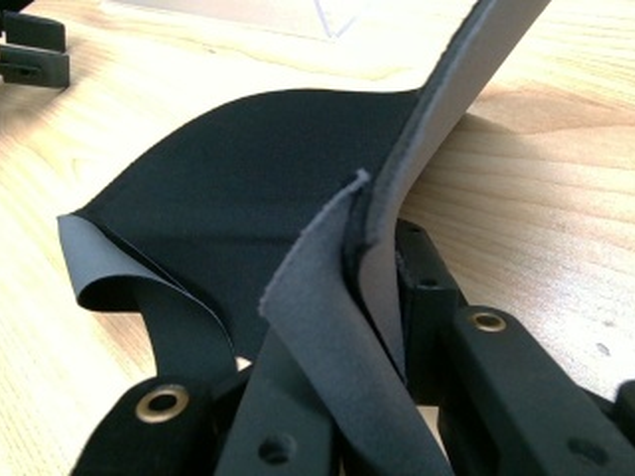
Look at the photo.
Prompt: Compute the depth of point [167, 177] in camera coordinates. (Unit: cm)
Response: 21.1cm from the camera.

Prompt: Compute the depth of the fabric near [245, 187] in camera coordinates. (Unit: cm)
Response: 19.5cm from the camera.

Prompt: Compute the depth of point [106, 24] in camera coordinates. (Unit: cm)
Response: 36.6cm from the camera.

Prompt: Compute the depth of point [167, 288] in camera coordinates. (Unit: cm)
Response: 17.7cm from the camera.

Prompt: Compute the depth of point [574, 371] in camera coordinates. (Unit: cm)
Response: 11.5cm from the camera.

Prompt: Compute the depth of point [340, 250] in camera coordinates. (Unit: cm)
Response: 6.2cm from the camera.

